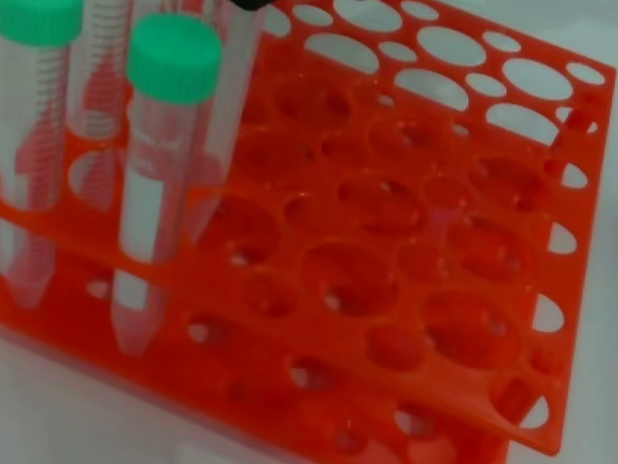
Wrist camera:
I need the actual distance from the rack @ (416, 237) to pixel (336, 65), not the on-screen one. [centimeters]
9.4 centimeters
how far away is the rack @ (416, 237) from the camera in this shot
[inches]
10.9 inches
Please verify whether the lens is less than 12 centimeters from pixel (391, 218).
No
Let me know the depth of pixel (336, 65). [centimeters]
34.1 centimeters
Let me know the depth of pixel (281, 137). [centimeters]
29.9 centimeters
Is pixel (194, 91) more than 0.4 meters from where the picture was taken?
No
